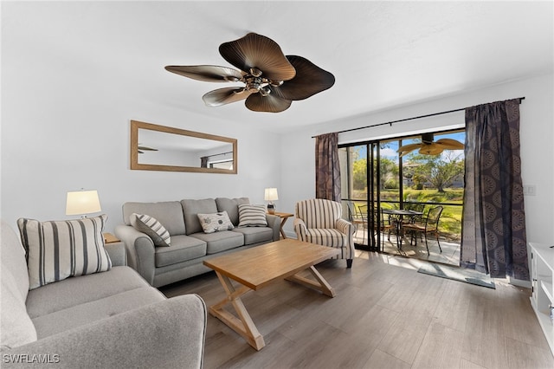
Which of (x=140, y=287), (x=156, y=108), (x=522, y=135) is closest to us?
(x=140, y=287)

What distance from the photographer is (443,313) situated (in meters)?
2.08

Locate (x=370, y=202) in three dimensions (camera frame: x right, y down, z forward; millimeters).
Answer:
(1708, 323, 4086)

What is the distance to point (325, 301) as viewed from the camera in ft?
7.43

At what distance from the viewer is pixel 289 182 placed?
524cm

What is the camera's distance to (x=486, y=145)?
281 centimetres

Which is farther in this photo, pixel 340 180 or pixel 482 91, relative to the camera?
pixel 340 180

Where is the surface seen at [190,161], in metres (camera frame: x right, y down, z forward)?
(-1.47, -0.39, 3.80)

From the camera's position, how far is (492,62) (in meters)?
2.29

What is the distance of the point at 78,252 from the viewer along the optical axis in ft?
5.55

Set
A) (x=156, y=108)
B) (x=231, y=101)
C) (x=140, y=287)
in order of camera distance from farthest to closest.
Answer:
1. (x=156, y=108)
2. (x=231, y=101)
3. (x=140, y=287)

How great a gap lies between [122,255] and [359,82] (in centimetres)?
309

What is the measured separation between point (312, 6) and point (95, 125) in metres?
2.89

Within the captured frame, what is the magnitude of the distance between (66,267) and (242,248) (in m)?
1.92

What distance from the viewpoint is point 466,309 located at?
2139 mm

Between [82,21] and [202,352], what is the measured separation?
2.39 m

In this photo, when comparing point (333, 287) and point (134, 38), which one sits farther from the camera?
point (333, 287)

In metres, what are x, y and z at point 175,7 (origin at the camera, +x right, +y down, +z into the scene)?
(-0.72, -1.25, 1.58)

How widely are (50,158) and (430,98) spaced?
486 cm

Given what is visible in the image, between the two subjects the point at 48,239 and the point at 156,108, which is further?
the point at 156,108

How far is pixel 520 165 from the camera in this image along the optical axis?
2.63 meters

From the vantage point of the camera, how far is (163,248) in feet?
8.16

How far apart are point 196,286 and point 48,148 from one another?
7.49 ft
